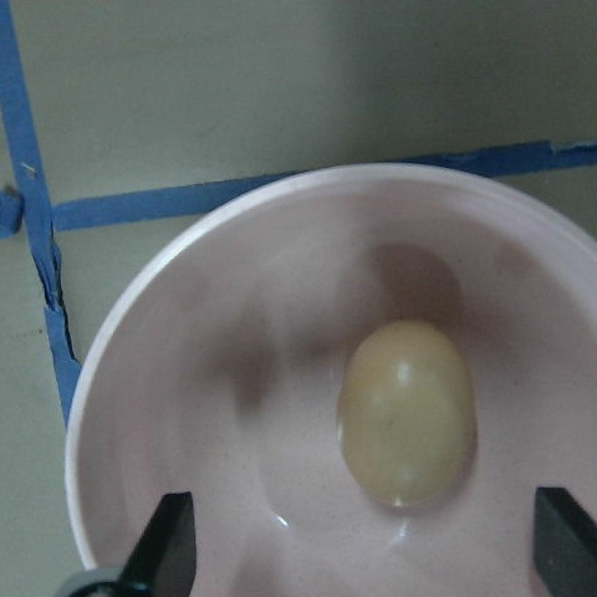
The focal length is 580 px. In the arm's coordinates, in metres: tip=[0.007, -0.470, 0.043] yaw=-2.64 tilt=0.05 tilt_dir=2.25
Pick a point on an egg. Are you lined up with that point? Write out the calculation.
Egg: pixel (408, 414)
Going straight down, the gripper lands at: (356, 482)
Gap right in the picture ≈ 0.015 m
Gap up in the picture ≈ 0.023 m
Picture right, in the arm's axes = (cos(yaw), sin(yaw)) = (cos(-2.64), sin(-2.64)) = (-0.877, -0.481)
Picture up, in the arm's axes = (-sin(yaw), cos(yaw)) = (0.481, -0.877)
Move = gap right × picture right + gap up × picture up = 0.015 × (-0.877, -0.481) + 0.023 × (0.481, -0.877) = (-0.002, -0.027) m
Goal = tip + move = (0.007, -0.470) + (-0.002, -0.027) = (0.005, -0.497) m
Length of the move = √((-0.002)² + (-0.027)²) = 0.027 m
Lined up (within 0.02 m)? 0.027 ≥ 0.02, so no
